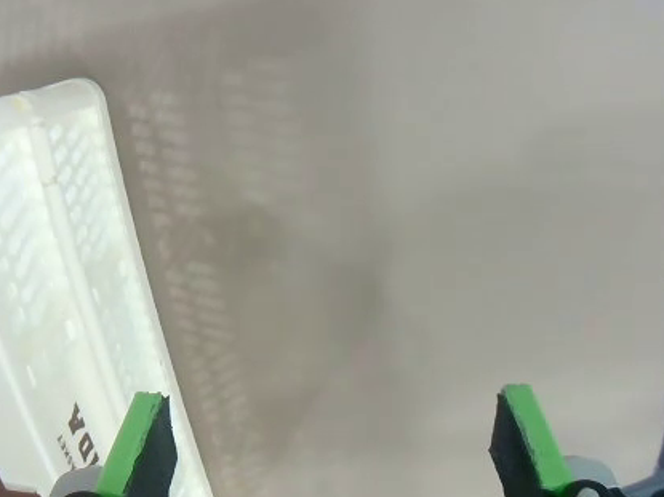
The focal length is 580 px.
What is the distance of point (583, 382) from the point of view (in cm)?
38.2

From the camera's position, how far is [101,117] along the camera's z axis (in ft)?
1.02

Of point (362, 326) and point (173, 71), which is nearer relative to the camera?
point (173, 71)

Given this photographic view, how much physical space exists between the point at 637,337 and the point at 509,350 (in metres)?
0.10

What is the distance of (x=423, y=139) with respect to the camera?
12.89 inches

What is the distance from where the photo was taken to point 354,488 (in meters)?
0.41

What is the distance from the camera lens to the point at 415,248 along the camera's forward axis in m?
0.35

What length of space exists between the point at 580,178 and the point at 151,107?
26.1cm

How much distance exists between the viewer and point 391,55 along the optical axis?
0.31 meters

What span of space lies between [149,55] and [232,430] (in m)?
0.26

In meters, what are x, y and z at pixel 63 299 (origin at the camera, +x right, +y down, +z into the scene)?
(-0.124, 0.024, 0.249)

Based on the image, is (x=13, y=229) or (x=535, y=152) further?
(x=535, y=152)

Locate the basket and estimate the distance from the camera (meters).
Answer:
(15, 269), 0.212 meters

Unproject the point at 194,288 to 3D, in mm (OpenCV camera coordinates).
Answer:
(-86, 25, 358)

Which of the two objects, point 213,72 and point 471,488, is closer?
point 213,72

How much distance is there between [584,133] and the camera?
0.33 meters

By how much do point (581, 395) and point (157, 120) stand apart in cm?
34.1

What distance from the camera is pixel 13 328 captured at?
202 mm
